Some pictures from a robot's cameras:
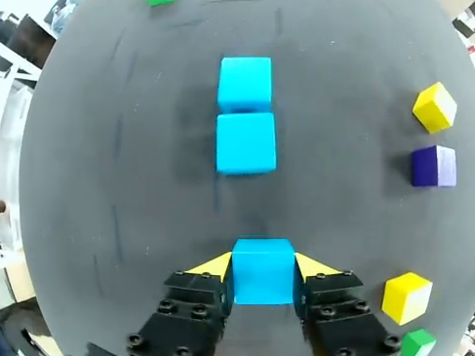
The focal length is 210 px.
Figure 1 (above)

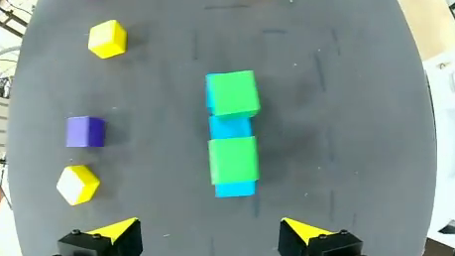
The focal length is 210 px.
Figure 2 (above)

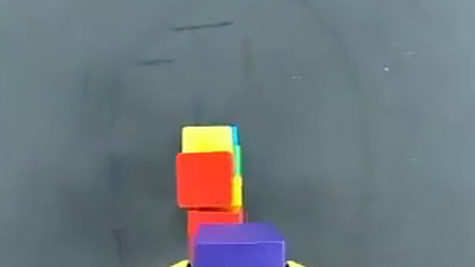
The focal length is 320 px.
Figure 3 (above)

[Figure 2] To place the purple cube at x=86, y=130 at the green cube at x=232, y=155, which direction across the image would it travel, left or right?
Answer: Right.
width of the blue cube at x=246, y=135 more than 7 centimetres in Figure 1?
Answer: Nope.
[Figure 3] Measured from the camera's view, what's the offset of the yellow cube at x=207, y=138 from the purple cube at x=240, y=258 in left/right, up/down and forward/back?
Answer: Left 2.0 centimetres, up 4.0 centimetres, forward 10.8 centimetres.
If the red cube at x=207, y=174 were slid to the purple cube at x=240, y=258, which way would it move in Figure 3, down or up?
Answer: Down.
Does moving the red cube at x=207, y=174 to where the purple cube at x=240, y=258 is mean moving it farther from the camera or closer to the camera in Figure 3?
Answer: Closer.
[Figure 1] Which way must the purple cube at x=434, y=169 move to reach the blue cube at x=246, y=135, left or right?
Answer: Left.
